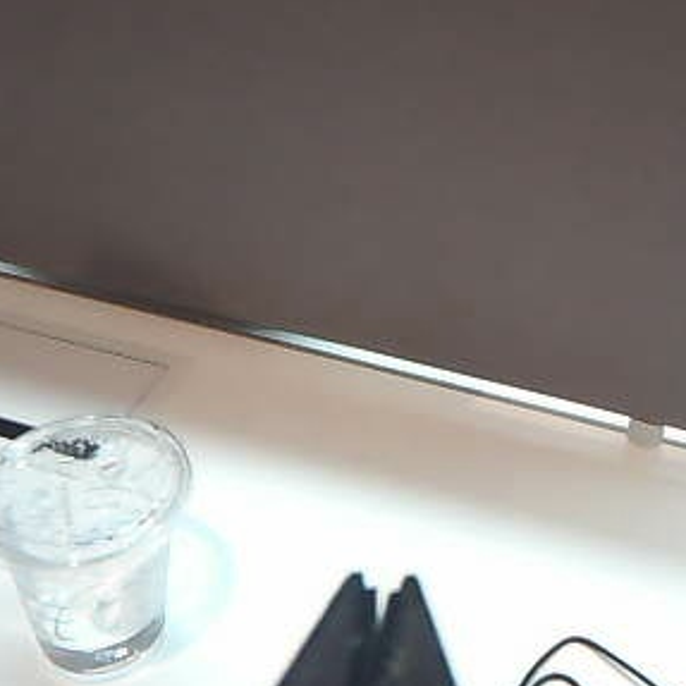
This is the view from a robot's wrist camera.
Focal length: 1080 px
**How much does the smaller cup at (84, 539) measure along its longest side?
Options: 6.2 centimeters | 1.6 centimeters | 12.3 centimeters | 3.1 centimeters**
12.3 centimeters

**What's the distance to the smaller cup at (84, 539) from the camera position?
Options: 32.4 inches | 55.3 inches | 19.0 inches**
19.0 inches

